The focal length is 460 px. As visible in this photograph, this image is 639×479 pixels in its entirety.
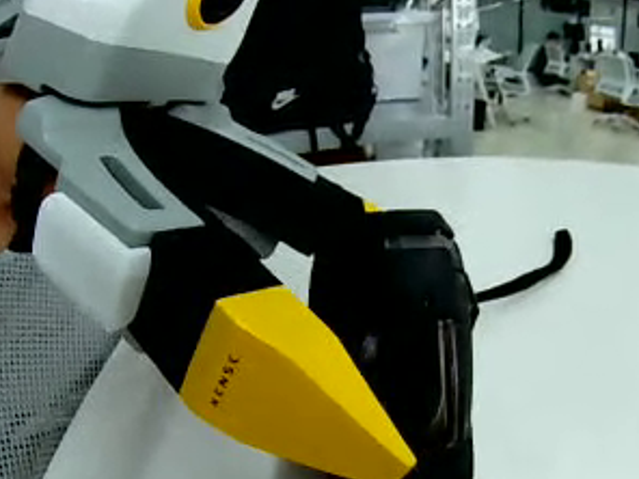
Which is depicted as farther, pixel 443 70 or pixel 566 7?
pixel 566 7

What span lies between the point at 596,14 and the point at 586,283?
5972mm

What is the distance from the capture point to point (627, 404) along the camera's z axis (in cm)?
15.2

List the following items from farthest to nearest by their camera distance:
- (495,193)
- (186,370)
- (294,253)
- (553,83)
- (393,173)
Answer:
(553,83), (393,173), (495,193), (294,253), (186,370)

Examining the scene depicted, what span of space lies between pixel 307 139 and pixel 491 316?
0.927m

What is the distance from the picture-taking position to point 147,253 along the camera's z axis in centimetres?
9.6

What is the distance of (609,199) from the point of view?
0.347 metres

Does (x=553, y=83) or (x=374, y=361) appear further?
(x=553, y=83)

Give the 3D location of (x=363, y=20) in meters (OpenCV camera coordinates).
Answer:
(0.086, -0.618, 1.181)

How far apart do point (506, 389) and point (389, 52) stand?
120.9cm

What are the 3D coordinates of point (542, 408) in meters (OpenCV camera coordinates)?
(0.090, 0.068, 0.161)

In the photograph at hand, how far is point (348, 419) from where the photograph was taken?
88 millimetres

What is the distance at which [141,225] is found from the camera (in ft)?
0.321

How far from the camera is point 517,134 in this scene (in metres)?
3.105

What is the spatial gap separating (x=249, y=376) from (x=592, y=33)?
5962 mm

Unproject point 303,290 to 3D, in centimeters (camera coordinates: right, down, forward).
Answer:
(-1.1, 3.2, 29.3)

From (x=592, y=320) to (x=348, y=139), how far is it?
0.910m

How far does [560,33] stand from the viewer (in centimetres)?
462.4

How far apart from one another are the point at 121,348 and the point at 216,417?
19.4 cm

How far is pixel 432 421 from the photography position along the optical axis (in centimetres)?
10.7

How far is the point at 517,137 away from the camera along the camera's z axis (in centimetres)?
306.4

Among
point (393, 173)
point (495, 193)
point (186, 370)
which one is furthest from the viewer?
point (393, 173)

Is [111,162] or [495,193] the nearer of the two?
[111,162]
